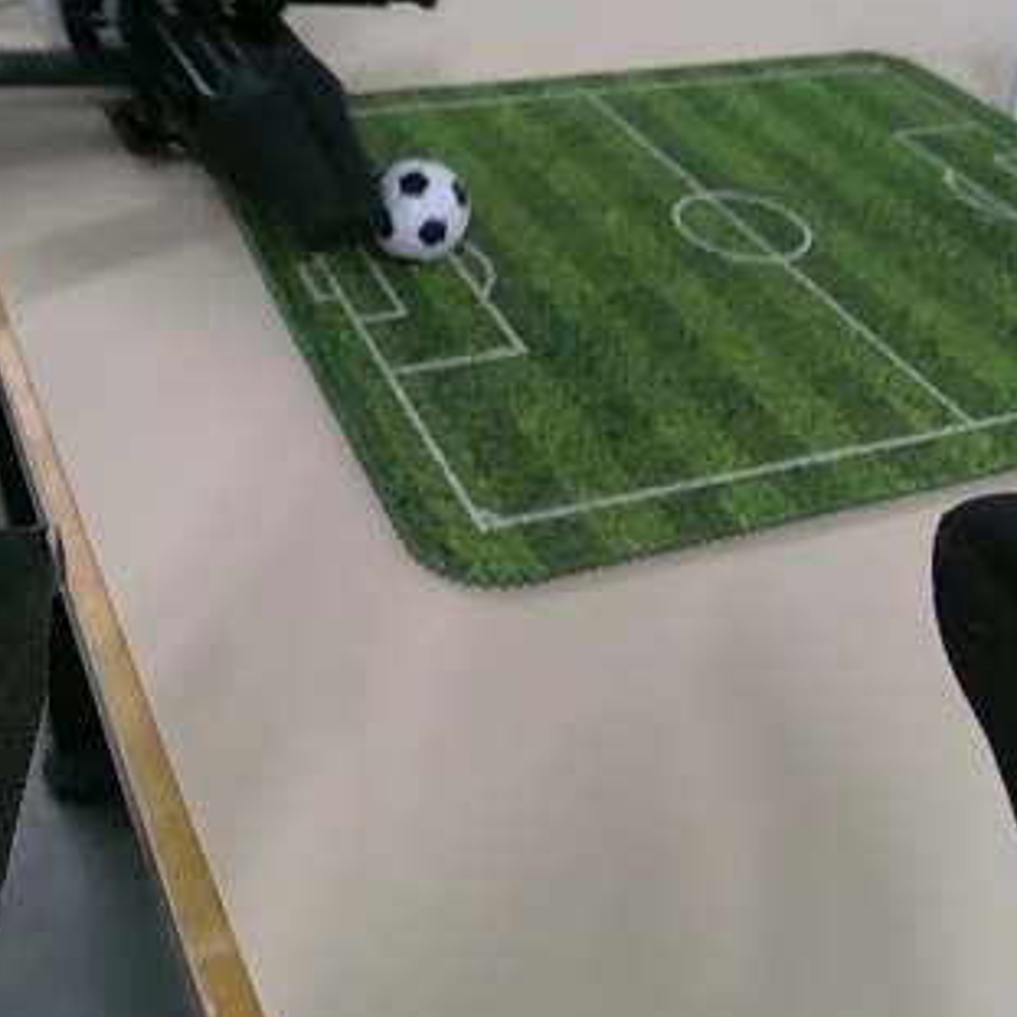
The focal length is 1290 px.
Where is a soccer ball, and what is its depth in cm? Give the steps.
Pixel: (423, 197)
Edges: (421, 260), (427, 163)
Apparent span = √((427 − 421)² + (260 − 163)²) = 97 px
True span ≈ 2.1 cm
Depth = focal length × true span ÷ apparent span = 1290 × 2.1 ÷ 97 = 27.9 cm
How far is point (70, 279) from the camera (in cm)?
28.1
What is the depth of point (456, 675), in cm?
19.3
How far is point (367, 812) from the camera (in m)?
0.172
